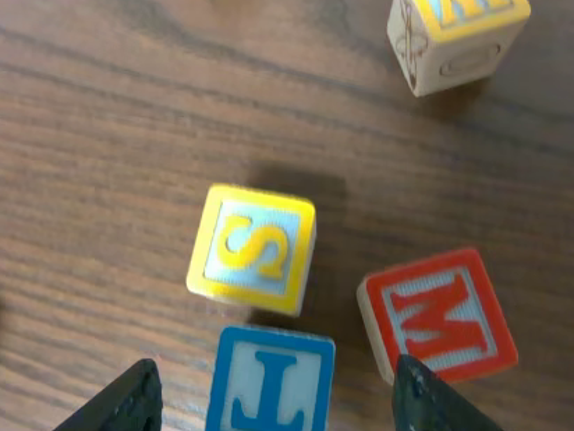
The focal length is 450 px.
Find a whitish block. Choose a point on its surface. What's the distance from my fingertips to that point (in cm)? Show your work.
Where the fingertips would meet: pixel (268, 397), depth ≈ 9.5 cm
Whitish block: pixel (457, 21), depth ≈ 12.9 cm
Ahead = object depth − fingertip depth = 12.9 − 9.5 = 3.4 cm
Right of the fingertips ≈ 5.4 cm
Down from the fingertips ≈ -9.5 cm
Total distance = √(ahead² + right² + down²) = √(3.4² + 5.4² + (-9.5)²) = 11.4 cm
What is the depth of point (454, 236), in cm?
14.7
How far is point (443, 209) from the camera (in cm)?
14.9
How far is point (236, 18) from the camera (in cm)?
17.3
